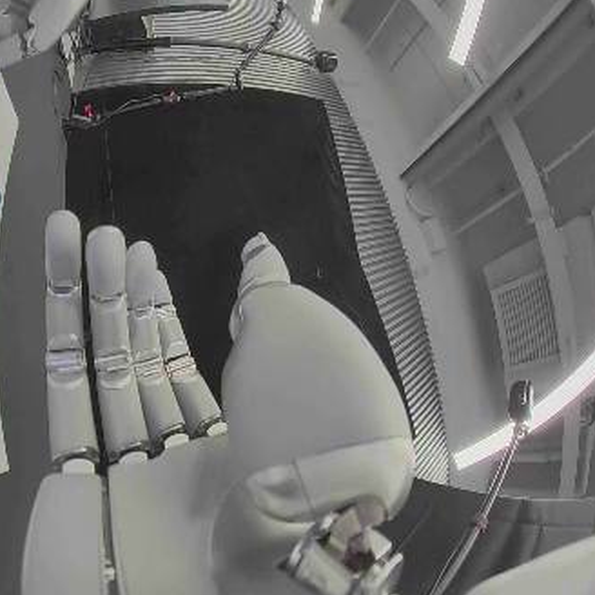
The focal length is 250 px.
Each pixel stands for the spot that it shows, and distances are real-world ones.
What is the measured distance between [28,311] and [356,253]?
1.413m

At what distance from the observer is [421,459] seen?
4.926 feet

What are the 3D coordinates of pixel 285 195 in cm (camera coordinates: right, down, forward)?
(-4.7, -39.3, 114.1)

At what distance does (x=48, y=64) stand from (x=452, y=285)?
2.704m

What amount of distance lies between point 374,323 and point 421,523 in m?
0.870

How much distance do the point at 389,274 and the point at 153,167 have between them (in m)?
1.417

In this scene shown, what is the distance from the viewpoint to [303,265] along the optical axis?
116.3cm

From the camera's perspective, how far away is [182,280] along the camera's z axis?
824mm

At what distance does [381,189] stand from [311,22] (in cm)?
169.0

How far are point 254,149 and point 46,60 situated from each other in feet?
2.954

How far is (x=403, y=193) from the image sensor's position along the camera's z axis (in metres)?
1.897

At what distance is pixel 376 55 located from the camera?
2.469 metres

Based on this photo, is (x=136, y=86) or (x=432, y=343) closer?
(x=136, y=86)

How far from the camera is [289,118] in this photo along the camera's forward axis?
1.189 metres

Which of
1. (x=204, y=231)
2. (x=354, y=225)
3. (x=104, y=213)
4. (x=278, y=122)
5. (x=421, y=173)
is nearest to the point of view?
(x=104, y=213)

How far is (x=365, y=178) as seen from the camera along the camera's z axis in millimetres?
1632

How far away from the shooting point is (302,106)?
1.248 m

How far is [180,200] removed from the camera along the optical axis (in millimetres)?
841

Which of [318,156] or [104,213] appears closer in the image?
[104,213]

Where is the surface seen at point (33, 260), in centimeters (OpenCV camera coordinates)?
(-40.5, -4.6, 22.9)

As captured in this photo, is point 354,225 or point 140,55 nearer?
point 140,55

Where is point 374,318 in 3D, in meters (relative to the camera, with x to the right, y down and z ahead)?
(0.446, 0.096, 1.404)

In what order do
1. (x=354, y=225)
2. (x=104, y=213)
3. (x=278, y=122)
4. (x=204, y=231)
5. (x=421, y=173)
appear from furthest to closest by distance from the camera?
(x=421, y=173) > (x=354, y=225) > (x=278, y=122) > (x=204, y=231) > (x=104, y=213)
